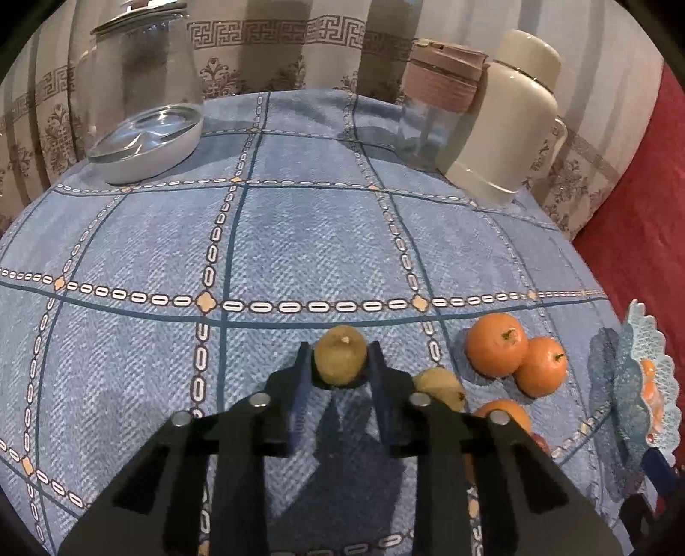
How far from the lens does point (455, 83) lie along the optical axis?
0.665 feet

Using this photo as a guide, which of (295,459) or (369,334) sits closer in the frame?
(295,459)

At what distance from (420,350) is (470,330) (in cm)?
3.3

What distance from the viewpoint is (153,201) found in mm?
178

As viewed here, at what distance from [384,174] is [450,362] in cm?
20.7

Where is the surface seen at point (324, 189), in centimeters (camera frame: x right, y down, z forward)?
(-1.3, -8.1, 22.0)

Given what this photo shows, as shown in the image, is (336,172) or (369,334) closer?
(369,334)

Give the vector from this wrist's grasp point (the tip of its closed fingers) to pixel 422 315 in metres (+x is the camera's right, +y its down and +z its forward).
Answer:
(0.051, -0.014, 0.025)

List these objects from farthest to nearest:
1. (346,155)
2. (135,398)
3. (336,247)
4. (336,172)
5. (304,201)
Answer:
(346,155), (336,172), (304,201), (336,247), (135,398)

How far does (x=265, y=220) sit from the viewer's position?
0.181m

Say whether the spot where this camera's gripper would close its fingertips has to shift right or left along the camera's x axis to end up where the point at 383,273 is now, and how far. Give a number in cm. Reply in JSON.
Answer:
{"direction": "right", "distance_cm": 2.9}

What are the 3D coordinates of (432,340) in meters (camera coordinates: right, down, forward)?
(0.055, 0.035, 0.147)

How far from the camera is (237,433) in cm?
6.1

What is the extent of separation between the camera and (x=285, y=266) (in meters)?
0.159

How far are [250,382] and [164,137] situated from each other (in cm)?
26.4

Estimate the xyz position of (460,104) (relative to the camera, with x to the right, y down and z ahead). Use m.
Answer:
(0.137, -0.200, 0.225)

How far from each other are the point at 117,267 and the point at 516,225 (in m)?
0.394

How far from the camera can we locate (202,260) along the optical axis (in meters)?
0.149

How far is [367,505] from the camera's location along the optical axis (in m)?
0.085

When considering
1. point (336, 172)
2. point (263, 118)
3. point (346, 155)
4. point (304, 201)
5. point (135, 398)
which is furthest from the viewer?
point (263, 118)

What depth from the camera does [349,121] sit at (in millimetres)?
332

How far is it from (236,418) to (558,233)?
1.498 feet

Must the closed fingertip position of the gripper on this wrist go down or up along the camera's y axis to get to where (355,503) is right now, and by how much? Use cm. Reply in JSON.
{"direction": "down", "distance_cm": 6.3}

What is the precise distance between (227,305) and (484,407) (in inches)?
5.68

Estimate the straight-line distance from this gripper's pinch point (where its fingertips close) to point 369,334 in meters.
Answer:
0.021

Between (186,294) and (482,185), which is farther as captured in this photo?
(482,185)

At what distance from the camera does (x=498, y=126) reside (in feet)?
0.746
